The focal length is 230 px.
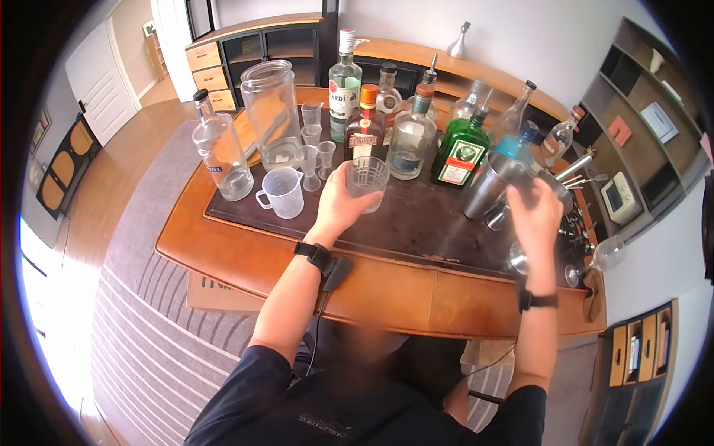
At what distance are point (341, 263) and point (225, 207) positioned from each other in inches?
12.91

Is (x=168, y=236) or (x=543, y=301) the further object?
(x=168, y=236)

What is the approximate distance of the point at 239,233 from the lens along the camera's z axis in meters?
0.44

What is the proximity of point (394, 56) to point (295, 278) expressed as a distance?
4.360 ft

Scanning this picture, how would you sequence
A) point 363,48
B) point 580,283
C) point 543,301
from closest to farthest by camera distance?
point 543,301, point 580,283, point 363,48

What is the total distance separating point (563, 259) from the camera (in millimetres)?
475

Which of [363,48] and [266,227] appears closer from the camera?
[266,227]

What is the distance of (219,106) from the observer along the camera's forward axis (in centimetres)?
159.3

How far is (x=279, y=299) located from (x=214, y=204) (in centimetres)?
32.6

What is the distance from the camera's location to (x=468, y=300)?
41.5 centimetres

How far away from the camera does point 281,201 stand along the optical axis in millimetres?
452

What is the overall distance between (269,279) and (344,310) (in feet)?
0.51

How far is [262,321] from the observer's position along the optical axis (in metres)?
0.31

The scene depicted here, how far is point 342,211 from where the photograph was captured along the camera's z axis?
378mm

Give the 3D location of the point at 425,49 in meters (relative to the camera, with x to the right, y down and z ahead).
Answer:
(0.396, -1.289, 1.268)

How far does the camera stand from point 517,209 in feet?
0.99

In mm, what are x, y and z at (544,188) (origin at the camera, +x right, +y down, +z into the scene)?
(277, -61, 287)

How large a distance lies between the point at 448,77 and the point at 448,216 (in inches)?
54.85

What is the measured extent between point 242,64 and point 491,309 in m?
2.05

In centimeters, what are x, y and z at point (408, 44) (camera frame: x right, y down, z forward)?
(27.9, -138.3, 131.6)

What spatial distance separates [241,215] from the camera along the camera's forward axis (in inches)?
18.24

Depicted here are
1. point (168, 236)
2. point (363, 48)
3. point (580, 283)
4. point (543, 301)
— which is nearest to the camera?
point (543, 301)
